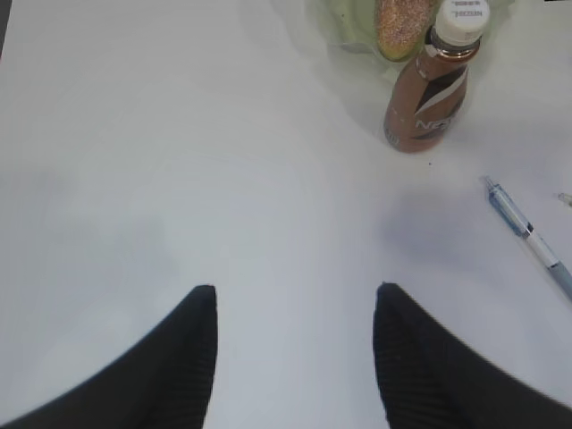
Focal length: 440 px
Prompt: What is the distance between the camera and the spot at x=548, y=197, in millimetres? Roughly is fine. Answer in a sentence.
Response: In camera coordinates, the spot at x=548, y=197 has a depth of 406 millimeters.

Prompt: From the camera, how far is the spot at x=518, y=234, in millimetres? Roughly is fine. Answer in a sentence.
Response: The camera is separated from the spot at x=518, y=234 by 395 millimeters.

Prompt: Camera distance of the spot at x=71, y=273, in millimetres? Roughly is fine. Answer in a sentence.
Response: The picture puts the spot at x=71, y=273 at a depth of 407 millimeters.

